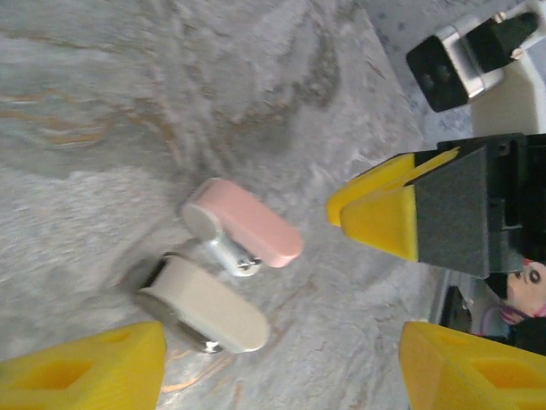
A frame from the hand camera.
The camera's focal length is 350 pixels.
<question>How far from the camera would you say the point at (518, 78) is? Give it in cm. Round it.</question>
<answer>The point at (518, 78) sits about 17 centimetres away.</answer>
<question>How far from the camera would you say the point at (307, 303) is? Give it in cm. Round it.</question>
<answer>It's roughly 27 centimetres from the lens.</answer>
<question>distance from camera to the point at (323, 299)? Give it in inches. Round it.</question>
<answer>Around 11 inches.</answer>
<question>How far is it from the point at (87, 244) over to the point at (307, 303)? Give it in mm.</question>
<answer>It comes to 166 millimetres.</answer>
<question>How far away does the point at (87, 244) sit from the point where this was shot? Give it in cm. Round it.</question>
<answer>17 centimetres from the camera.</answer>
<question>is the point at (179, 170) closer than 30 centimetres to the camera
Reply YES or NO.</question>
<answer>YES</answer>
